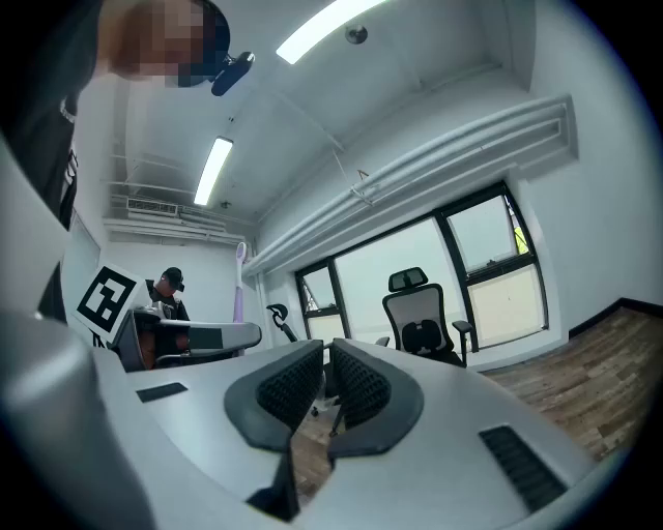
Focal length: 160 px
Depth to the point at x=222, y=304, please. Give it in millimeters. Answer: 2500 mm
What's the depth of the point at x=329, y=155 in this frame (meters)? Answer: 2.181 m
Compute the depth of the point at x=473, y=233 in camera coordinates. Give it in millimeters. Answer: 1419 mm
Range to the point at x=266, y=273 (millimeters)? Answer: 3223 mm
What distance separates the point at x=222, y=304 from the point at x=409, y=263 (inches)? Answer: 125.0 in
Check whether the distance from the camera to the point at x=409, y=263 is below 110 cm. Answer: nope
